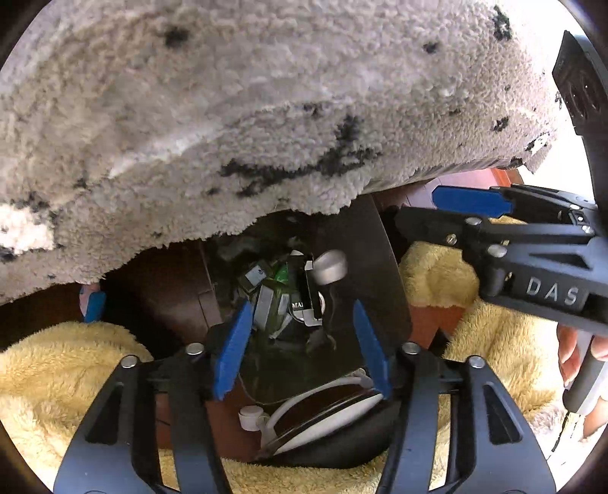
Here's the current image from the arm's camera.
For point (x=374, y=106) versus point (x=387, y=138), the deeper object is point (x=387, y=138).
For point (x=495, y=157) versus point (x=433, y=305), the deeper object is point (x=433, y=305).
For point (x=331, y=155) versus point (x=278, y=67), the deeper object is point (x=331, y=155).
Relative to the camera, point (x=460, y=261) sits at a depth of 279 mm.
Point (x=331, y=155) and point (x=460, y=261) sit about 271 mm from each other.
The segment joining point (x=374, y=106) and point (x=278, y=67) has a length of 52 mm.
